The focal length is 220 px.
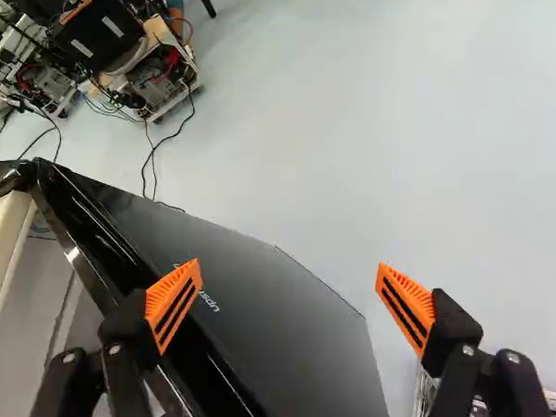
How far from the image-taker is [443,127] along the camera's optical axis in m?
0.90

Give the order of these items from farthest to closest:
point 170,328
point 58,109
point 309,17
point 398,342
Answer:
point 58,109 > point 309,17 > point 398,342 > point 170,328

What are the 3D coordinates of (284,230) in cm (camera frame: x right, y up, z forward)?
(2.9, -10.1, 100.0)

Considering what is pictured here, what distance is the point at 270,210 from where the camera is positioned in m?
1.05

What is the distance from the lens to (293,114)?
1.17 meters

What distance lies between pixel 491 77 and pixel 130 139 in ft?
6.56

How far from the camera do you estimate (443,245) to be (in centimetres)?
77.7

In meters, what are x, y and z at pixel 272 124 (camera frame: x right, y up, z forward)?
(-0.024, 0.442, 1.192)

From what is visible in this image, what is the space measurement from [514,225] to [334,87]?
96.0cm

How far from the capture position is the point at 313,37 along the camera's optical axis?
4.185 feet

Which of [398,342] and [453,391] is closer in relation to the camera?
[453,391]

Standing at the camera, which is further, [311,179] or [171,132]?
[171,132]

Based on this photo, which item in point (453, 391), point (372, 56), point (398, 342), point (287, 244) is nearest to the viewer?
point (453, 391)

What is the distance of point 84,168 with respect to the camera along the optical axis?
1.64 meters

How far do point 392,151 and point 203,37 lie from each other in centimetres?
152.0

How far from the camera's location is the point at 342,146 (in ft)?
3.37

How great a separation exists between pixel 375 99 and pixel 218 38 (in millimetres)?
1173

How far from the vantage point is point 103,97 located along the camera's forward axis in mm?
1186

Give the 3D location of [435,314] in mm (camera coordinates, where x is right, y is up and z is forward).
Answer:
(88, -59, 115)

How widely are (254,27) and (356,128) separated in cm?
103.0

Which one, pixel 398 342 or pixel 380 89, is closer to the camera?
pixel 398 342

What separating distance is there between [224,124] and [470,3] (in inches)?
54.16

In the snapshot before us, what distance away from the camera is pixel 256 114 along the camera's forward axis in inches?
49.21
